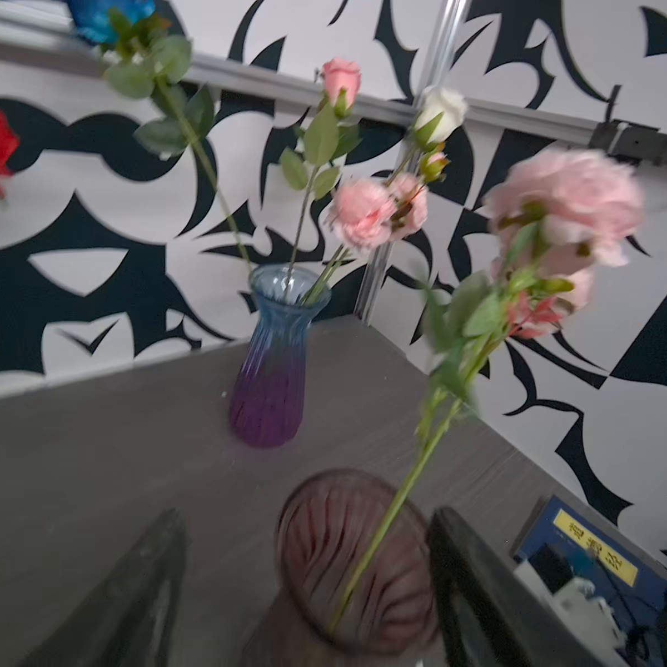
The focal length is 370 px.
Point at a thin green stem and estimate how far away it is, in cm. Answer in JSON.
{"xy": [163, 86], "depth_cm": 32.7}
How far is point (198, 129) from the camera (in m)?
0.352
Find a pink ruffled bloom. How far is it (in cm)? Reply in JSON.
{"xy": [363, 209], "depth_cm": 37.2}
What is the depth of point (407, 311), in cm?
85.2
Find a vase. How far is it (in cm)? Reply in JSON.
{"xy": [270, 383], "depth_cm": 48.0}
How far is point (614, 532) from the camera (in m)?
0.511
